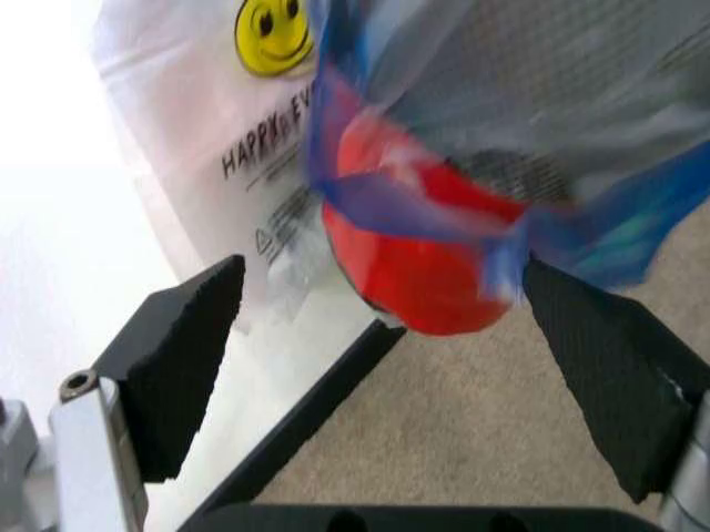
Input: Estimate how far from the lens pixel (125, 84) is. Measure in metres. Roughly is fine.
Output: 0.26 m
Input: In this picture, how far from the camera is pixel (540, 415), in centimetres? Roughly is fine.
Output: 42 cm
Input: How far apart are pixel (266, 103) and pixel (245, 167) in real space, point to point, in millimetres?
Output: 50 mm
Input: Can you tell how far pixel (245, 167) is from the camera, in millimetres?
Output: 327 mm
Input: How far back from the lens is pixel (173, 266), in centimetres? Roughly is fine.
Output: 30 cm
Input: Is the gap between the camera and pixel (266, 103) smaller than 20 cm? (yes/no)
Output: no
